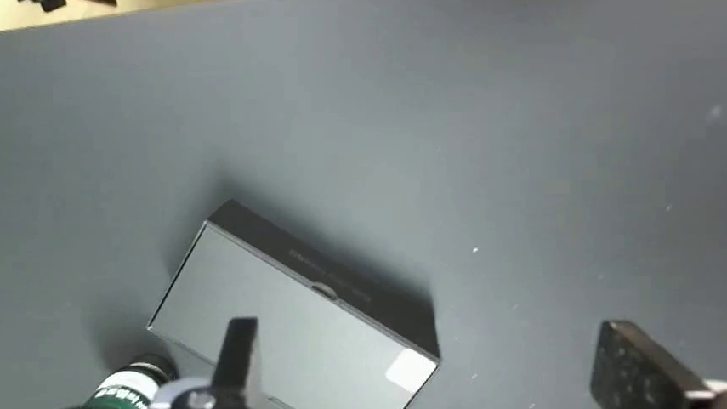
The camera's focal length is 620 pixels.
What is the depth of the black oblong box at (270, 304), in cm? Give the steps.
True size ≈ 19.9 cm
Edges: (185, 255), (419, 390)
Size in the image = √((419 − 185)² + (390 − 255)²) = 270 px
Distance from the camera = focal length × true size / size in the image = 620 × 19.9 / 270 = 45.7 cm
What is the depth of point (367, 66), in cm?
47.0
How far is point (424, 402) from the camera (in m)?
0.555
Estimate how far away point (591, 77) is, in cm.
45.5
